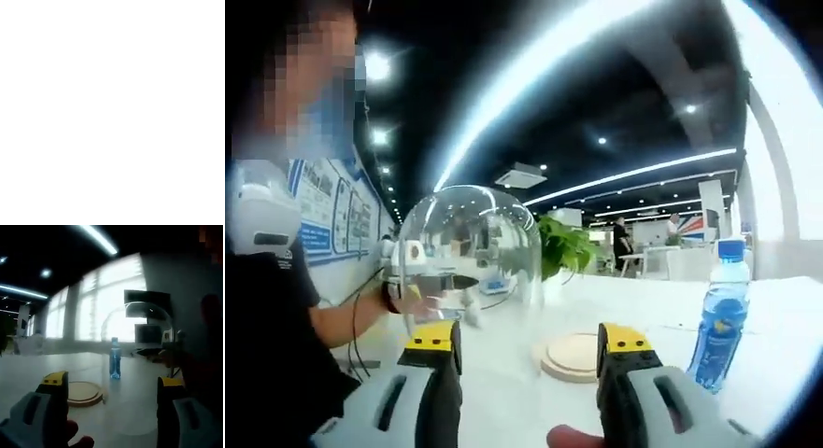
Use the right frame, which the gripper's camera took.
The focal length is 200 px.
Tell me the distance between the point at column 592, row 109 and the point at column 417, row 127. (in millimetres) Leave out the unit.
2782
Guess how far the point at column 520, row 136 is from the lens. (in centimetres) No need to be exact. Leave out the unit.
311
